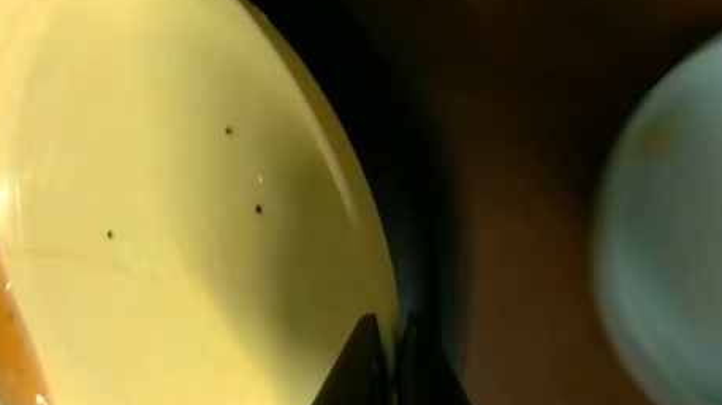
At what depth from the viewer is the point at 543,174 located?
233mm

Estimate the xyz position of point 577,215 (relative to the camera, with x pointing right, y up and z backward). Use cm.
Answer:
(10.1, -0.6, -23.4)

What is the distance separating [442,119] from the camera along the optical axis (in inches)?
9.08

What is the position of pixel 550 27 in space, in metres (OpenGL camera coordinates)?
(0.089, 0.082, -0.232)

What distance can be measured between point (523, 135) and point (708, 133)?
8.7cm

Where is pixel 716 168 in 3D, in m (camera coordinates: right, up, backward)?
(0.167, 0.016, -0.230)

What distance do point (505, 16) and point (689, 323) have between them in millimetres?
165

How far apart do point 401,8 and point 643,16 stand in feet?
0.386

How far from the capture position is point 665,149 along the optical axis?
22.9 centimetres

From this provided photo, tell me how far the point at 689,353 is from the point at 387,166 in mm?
163

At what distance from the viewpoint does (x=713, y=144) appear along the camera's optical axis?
22.9cm

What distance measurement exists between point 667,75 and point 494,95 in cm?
8.6

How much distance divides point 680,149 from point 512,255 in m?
0.093

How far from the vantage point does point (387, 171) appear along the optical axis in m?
0.229

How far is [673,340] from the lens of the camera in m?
0.230

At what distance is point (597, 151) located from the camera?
23.4 cm

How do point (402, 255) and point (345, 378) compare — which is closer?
point (345, 378)

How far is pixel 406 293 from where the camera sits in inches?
9.07

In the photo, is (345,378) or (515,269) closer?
(345,378)

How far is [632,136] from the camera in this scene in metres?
0.225

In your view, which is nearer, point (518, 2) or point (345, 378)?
point (345, 378)
